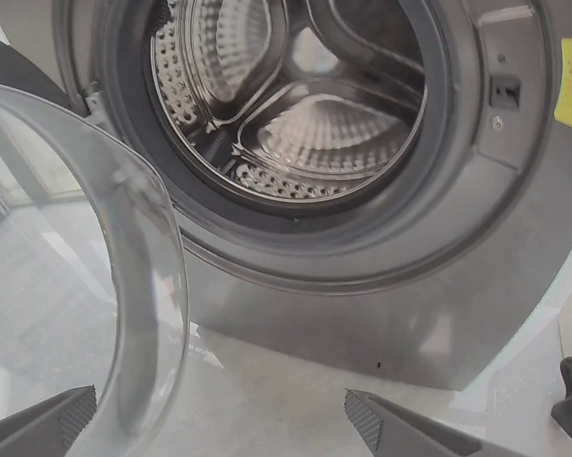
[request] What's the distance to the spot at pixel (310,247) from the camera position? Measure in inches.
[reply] Roughly 11.2 in.
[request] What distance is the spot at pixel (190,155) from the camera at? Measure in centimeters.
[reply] It's roughly 33.9 cm from the lens.
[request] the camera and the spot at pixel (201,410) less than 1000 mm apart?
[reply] yes
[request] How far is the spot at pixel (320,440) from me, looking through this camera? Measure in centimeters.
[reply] Close to 37.7 cm.
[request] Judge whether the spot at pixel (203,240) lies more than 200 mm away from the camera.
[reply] yes
